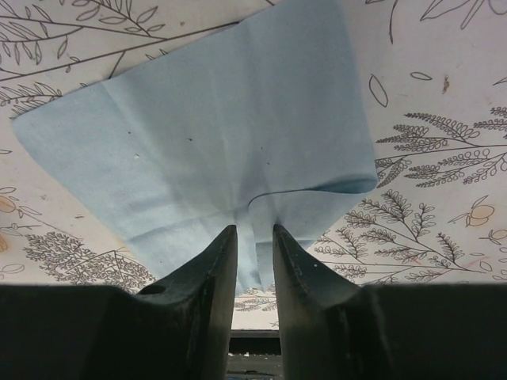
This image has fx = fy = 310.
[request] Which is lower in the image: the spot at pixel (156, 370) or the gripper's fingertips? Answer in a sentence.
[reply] In the image, the spot at pixel (156, 370) appears lower than the gripper's fingertips.
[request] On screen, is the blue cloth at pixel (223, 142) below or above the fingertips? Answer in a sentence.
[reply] The blue cloth at pixel (223, 142) appears above the fingertips in the photo.
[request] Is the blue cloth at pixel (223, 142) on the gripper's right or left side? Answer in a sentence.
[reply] Measured against the claw, the blue cloth at pixel (223, 142) lies left.
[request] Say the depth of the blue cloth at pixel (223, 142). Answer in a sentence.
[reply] In this image, the depth of the blue cloth at pixel (223, 142) is roughly 125 millimetres.
